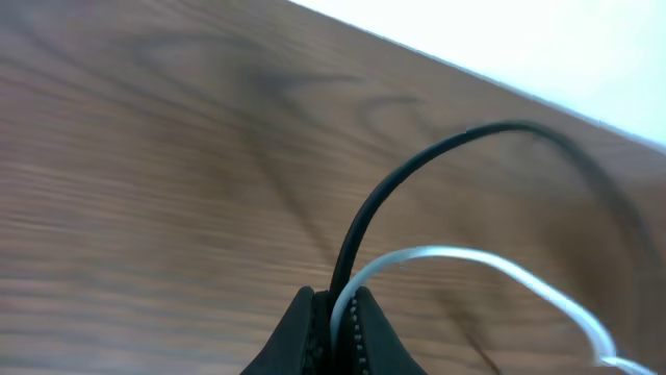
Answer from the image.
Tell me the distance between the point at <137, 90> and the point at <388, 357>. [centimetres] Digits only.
27.9
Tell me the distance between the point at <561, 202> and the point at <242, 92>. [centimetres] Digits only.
42.9
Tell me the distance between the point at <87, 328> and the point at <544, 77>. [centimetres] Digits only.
54.7
